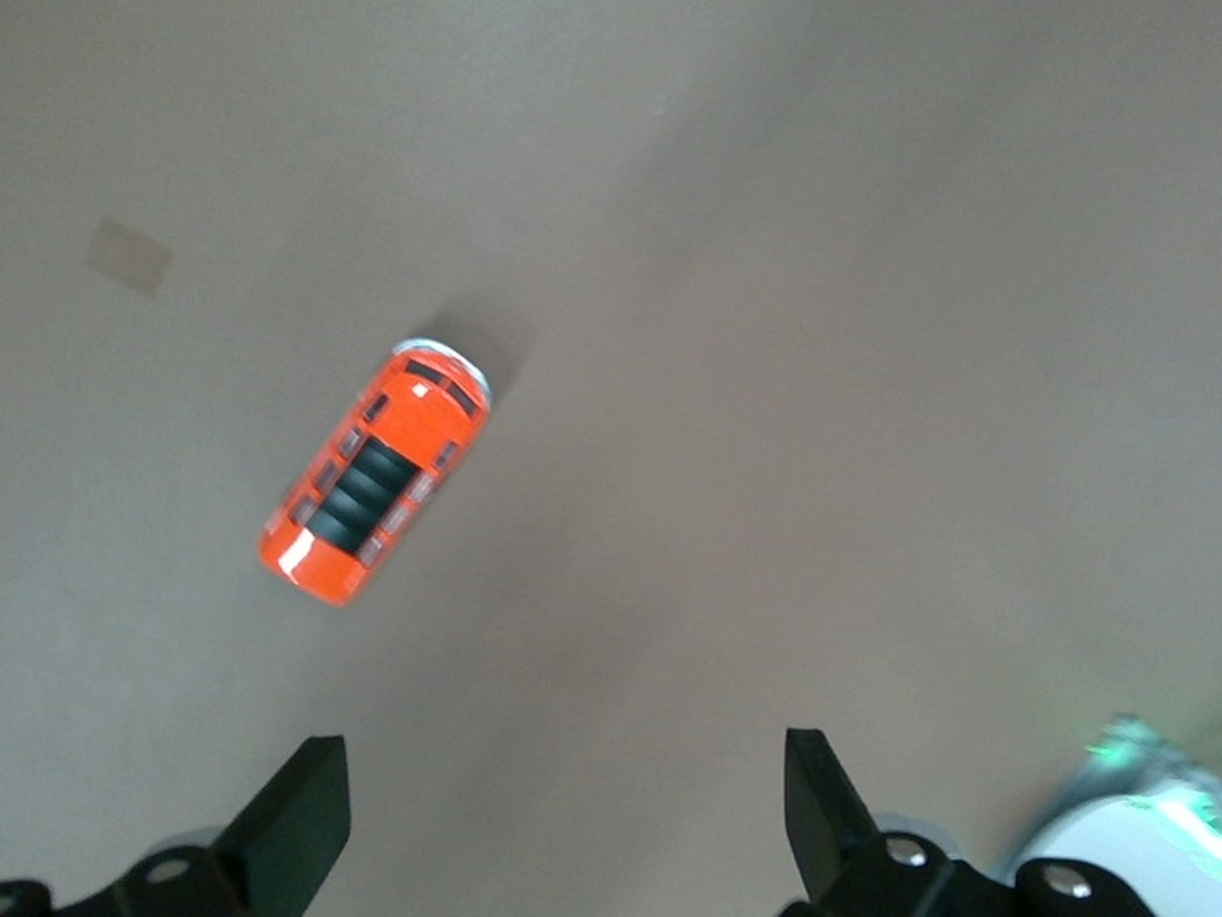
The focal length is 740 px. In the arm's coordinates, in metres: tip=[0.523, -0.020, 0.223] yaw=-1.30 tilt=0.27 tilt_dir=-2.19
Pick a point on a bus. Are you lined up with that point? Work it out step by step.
Bus: pixel (373, 478)
Spot straight below the gripper: (520, 463)
Offset right in the picture ~ -0.064 m
Offset up in the picture ~ 0.013 m (as if seen from straight overhead; perspective puts the point's pixel below the landing spot)
Picture right, in the arm's axes = (cos(yaw), sin(yaw)) = (cos(-1.30), sin(-1.30)) = (0.267, -0.964)
Picture up, in the arm's axes = (-sin(yaw), cos(yaw)) = (0.964, 0.267)
Move = offset right * picture right + offset up * picture up = -0.064 * (0.267, -0.964) + 0.013 * (0.964, 0.267) = (-0.005, 0.065) m
New position = tip + move = (0.523, -0.020) + (-0.005, 0.065) = (0.518, 0.045) m
Distance to move = sqrt((-0.005)**2 + 0.065**2) = 0.065 m
Lined up (within 0.02 m)? 0.065 >= 0.02, so no
